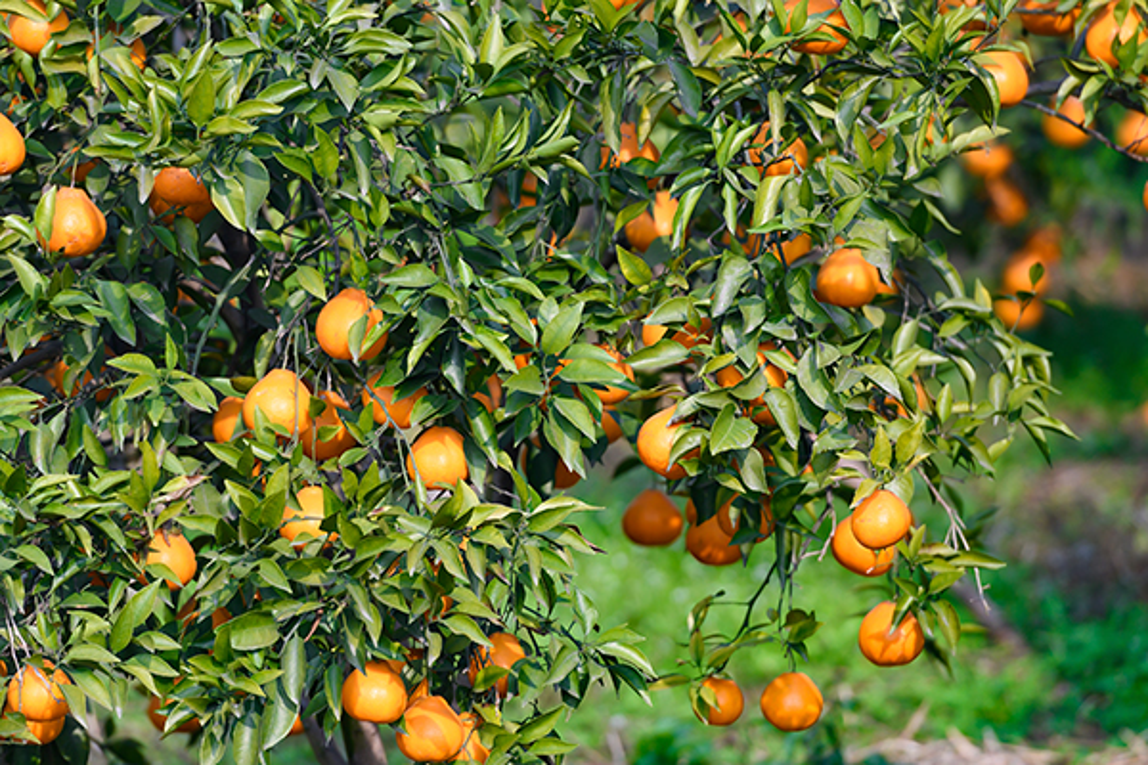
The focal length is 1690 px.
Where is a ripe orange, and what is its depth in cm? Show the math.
Position in the image: (770, 377)
Opposite edges: (758, 349), (768, 425)
Span in the image = sqrt((768 - 758)^2 + (425 - 349)^2) = 77 px
Physical span: about 7.1 cm
Distance from the camera = focal length * physical span / span in the image = 1690 * 7.1 / 77 = 155.8 cm
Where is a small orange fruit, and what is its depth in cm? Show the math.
Position in the image: (343, 324)
Opposite edges: (343, 360), (354, 287)
Span in the image = sqrt((354 - 343)^2 + (360 - 287)^2) = 74 px
Physical span: about 6.5 cm
Distance from the camera = focal length * physical span / span in the image = 1690 * 6.5 / 74 = 148.4 cm
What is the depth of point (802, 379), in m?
1.479
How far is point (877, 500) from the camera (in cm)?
151.0
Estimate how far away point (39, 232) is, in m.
1.465
